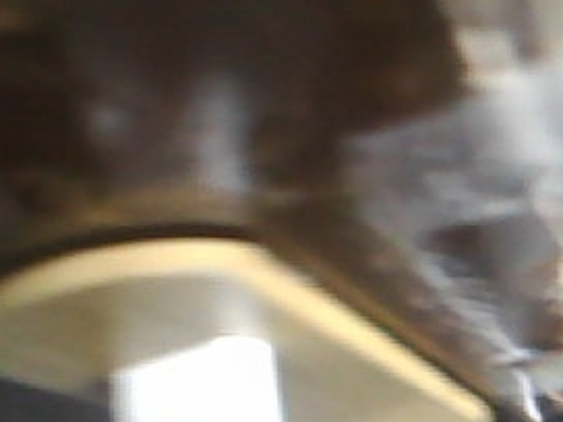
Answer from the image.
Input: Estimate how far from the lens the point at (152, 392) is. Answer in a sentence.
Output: It's 90 mm away.
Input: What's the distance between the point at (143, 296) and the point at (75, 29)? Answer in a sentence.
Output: I get 27 mm.
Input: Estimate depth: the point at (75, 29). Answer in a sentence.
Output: The point at (75, 29) sits about 61 mm away.
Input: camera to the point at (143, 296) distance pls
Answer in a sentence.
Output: The point at (143, 296) sits about 81 mm away.
